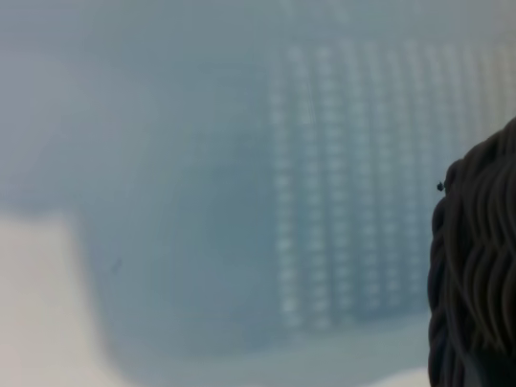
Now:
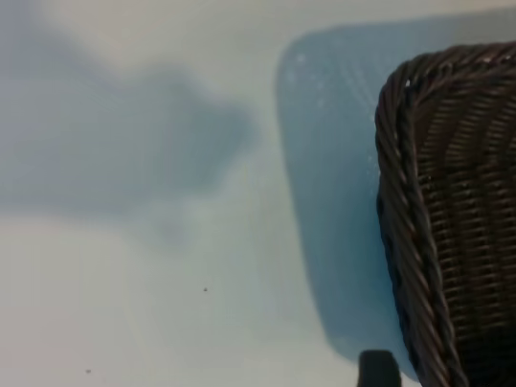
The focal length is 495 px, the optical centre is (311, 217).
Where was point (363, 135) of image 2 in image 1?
[427, 100]
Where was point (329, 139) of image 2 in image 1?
[383, 94]
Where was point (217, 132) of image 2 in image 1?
[222, 34]
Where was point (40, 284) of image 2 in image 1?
out of view
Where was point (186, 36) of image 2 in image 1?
out of view
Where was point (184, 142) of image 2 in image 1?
[163, 34]
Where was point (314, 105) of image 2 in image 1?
[372, 36]
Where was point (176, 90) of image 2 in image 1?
out of view
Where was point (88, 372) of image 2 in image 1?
out of view
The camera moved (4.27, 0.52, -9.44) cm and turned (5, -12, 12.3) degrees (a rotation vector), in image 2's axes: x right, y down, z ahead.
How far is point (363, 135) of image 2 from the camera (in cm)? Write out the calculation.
Match in image 1: (427, 100)
Lens distortion: small
With the camera's turn undone = (427, 100) rotated by (-5, 12, -12.3) degrees = (514, 104)
Parallax in x = 514 - 363 = 151 px
Pixels from centre = 514 - 311 = 203 px
Depth = (focal length * move right - pixels from centre * move ahead) / parallax = (495 * 4.27 - 203 * (-9.44)) / 151 = (2113.65 - (-1916.32)) / 151 = 4029.97 / 151 = 26.7 cm
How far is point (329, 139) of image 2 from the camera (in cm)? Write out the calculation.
Match in image 1: (383, 94)
Lens distortion: small
With the camera's turn undone = (383, 94) rotated by (-5, 12, -12.3) degrees = (466, 110)
Parallax in x = 466 - 329 = 137 px
Pixels from centre = 466 - 311 = 155 px
Depth = (focal length * move right - pixels from centre * move ahead) / parallax = (495 * 4.27 - 155 * (-9.44)) / 137 = (2113.65 - (-1463.2)) / 137 = 3576.85 / 137 = 26.1 cm
